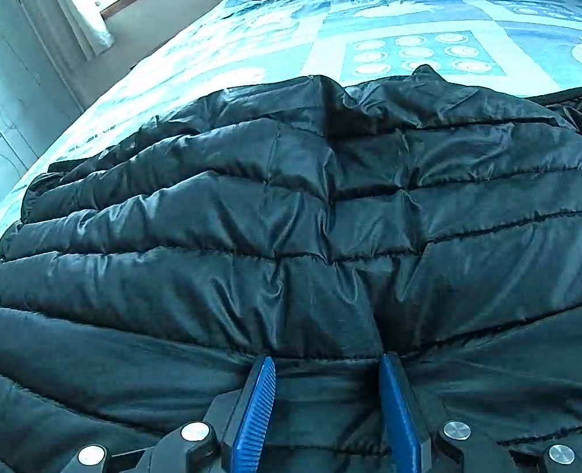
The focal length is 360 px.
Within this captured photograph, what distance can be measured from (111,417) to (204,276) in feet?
0.236

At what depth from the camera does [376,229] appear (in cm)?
13.8

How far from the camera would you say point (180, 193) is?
0.153 metres

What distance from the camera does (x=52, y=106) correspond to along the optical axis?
5.887 feet

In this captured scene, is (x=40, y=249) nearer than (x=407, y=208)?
No

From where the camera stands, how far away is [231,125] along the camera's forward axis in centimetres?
18.3

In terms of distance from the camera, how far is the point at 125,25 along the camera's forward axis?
161.6 cm

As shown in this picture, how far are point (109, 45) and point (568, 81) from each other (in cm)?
213.5

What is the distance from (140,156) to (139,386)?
12.1cm

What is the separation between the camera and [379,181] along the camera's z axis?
0.501ft

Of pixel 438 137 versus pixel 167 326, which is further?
pixel 438 137

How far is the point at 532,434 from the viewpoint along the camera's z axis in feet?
0.270

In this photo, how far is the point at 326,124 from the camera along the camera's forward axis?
173mm

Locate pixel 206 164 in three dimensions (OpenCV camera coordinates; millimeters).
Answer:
(-40, -34, 163)

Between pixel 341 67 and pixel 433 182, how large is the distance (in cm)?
24.1

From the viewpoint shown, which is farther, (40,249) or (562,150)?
(40,249)

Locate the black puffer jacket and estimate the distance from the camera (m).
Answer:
(384, 229), 0.137 m

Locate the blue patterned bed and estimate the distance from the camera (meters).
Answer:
[442, 50], 0.311 meters

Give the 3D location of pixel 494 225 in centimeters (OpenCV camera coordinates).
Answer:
(8.1, -0.6, 12.5)
